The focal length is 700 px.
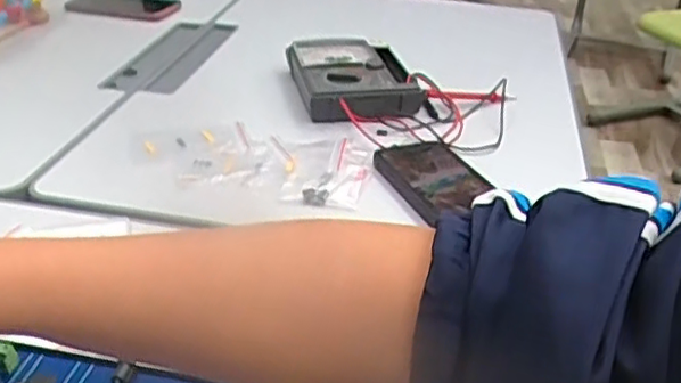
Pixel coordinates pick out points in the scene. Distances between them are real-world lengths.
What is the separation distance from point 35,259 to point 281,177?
34.9 centimetres

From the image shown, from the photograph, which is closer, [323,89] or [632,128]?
[323,89]

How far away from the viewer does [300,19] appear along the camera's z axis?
3.881 ft

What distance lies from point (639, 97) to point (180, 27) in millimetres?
1162

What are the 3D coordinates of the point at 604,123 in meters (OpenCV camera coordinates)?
(0.644, -0.166, 1.705)

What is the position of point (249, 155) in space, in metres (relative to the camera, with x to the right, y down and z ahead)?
(-0.085, -0.033, 0.651)

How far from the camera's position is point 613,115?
1.694m

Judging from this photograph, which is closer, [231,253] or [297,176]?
[231,253]

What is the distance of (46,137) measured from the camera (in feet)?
3.181

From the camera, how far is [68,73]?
95.0cm

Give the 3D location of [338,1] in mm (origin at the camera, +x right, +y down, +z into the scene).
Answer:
(-3, -291, 1072)

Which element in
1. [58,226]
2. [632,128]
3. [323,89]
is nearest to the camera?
[58,226]

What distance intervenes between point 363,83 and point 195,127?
17.9 centimetres

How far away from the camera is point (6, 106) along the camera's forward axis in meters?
0.942

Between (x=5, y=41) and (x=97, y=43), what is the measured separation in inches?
4.55

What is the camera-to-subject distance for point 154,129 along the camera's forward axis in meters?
0.689

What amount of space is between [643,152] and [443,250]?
1714 millimetres

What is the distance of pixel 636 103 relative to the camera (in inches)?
65.15

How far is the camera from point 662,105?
1646 millimetres

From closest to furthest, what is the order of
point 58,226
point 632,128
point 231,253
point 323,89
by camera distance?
point 231,253
point 58,226
point 323,89
point 632,128

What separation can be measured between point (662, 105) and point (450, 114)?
1.134m

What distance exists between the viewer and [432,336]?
268 mm

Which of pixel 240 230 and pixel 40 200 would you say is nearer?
pixel 240 230
